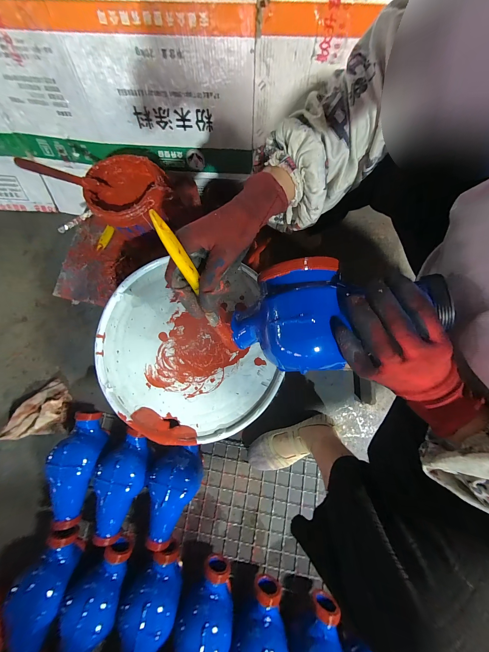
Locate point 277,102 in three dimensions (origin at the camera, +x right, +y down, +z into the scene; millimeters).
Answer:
(71, -486, 487)

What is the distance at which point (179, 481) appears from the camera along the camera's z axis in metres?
0.50

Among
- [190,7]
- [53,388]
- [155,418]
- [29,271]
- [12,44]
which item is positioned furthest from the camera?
[29,271]

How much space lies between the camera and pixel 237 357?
1.135 feet

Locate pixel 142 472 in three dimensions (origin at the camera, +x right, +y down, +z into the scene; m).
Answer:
(-0.240, 0.344, 0.525)

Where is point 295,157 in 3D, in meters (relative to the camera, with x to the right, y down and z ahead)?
(0.051, -0.169, 0.225)

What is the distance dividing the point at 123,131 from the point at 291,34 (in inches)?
15.93

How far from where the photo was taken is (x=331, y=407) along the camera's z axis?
635 mm

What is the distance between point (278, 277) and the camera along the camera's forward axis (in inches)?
9.67

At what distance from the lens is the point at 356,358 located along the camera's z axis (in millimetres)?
213

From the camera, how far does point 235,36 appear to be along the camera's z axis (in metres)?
0.41

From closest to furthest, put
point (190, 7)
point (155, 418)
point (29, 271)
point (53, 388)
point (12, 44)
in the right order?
point (155, 418) < point (190, 7) < point (12, 44) < point (53, 388) < point (29, 271)

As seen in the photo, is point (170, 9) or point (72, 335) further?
point (72, 335)

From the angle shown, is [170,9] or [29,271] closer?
[170,9]

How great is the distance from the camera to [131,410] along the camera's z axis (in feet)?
1.07

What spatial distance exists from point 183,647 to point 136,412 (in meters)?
0.52

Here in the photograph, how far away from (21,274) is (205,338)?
0.77m

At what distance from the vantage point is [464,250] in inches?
8.65

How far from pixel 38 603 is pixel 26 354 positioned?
58.2 centimetres

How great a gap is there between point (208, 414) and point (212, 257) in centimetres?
22.6

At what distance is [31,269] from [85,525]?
76.6 centimetres

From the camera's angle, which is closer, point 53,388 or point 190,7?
point 190,7

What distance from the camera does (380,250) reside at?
75.4cm
